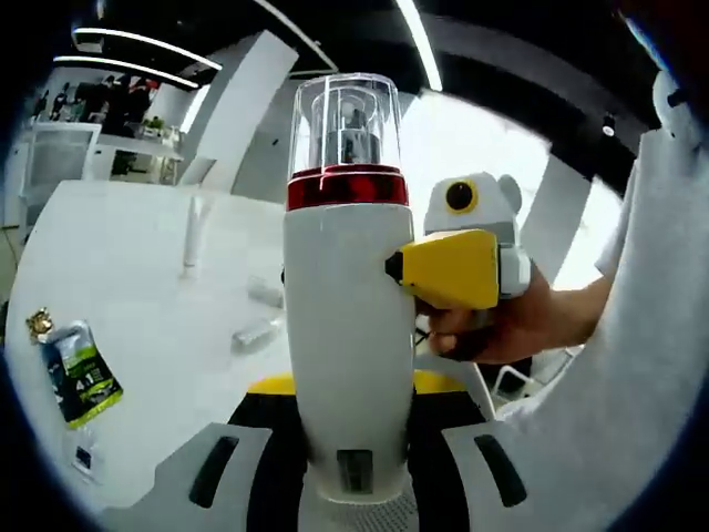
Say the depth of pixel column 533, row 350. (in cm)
15.0
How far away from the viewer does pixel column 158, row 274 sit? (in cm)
35.7
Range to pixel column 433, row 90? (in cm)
231.2
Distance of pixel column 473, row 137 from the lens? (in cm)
221.3
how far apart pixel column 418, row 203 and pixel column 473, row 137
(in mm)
1079
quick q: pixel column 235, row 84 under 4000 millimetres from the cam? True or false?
true
